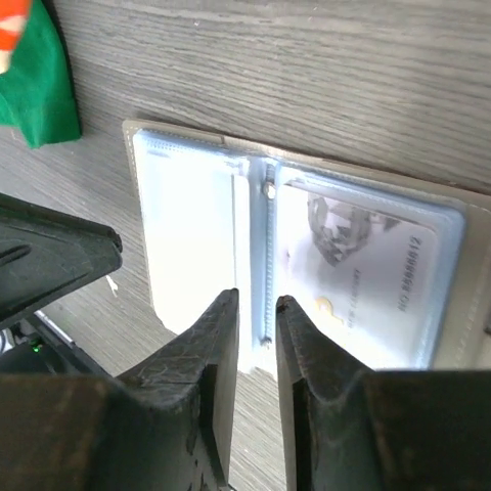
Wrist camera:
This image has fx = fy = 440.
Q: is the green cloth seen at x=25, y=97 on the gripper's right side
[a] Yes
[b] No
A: b
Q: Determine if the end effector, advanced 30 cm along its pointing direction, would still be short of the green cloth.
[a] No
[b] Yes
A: a
